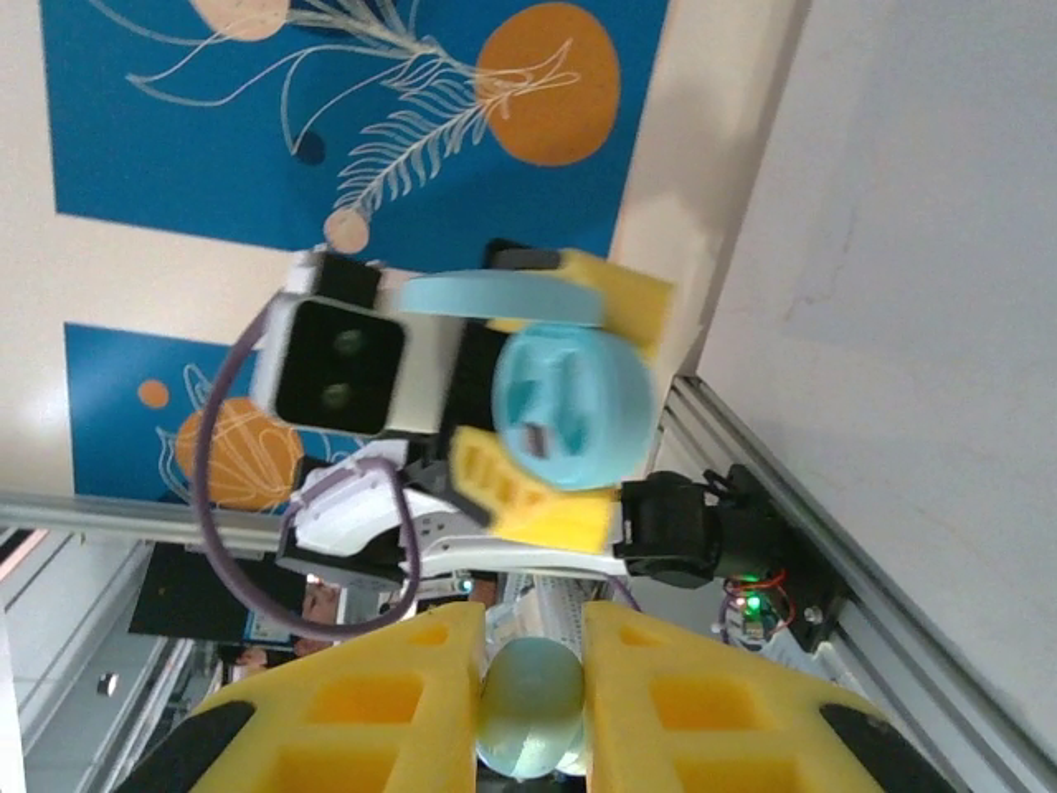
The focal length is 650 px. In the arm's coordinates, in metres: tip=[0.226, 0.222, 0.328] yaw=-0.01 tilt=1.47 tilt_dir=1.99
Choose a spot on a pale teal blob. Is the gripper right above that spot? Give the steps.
Pale teal blob: pixel (530, 717)
Where the gripper would land: (534, 628)
Error right in the image: about 0.003 m
Error up in the image: about -0.013 m
Image right, in the arm's axes = (cos(yaw), sin(yaw)) = (cos(-0.01), sin(-0.01)) = (1.000, -0.010)
Image up, in the arm's axes = (-sin(yaw), cos(yaw)) = (0.010, 1.000)
Move = error right * image right + error up * image up = 0.003 * (1.000, -0.010) + (-0.013) * (0.010, 1.000) = (0.003, -0.013) m
New position = tip + move = (0.226, 0.222) + (0.003, -0.013) = (0.229, 0.209) m
Length of the move = sqrt(0.003^2 + (-0.013)^2) = 0.013 m
Lined up (within 0.02 m)? 0.013 < 0.02, so yes
